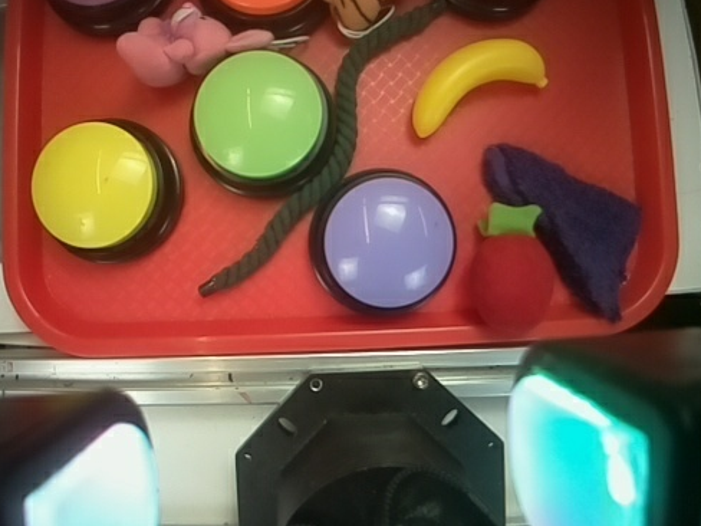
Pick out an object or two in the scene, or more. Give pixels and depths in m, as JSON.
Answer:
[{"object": "red tray", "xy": [326, 325], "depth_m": 0.277}, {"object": "small glossy yellow banana", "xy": [477, 81], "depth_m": 0.272}, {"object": "yellow button", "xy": [98, 184], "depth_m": 0.248}]

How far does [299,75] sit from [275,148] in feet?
0.142

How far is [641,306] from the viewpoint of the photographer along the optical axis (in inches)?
11.12

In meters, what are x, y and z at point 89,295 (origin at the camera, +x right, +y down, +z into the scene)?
(-0.156, 0.020, 0.275)

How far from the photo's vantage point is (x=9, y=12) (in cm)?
26.7

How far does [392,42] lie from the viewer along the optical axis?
0.282 metres

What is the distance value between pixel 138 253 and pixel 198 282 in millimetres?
38

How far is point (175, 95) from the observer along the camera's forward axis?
28.0cm

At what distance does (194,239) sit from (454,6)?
213mm

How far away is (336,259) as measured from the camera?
10.09 inches

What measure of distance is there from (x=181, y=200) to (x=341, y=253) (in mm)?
103

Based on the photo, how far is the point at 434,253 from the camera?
10.13 inches

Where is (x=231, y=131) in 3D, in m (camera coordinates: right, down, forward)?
(-0.064, -0.071, 0.251)

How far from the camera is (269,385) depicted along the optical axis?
0.279 metres

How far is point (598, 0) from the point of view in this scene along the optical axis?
11.69 inches
